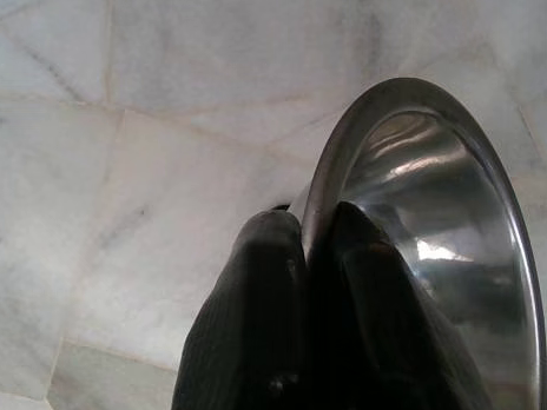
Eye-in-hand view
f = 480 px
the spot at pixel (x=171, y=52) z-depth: 633 millimeters
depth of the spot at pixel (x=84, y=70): 630 millimeters
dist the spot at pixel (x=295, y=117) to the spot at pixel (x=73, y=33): 316 millimeters
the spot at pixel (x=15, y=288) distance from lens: 642 millimeters
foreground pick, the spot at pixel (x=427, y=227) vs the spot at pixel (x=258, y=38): The spot at pixel (x=427, y=227)
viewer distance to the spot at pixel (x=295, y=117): 645 millimeters
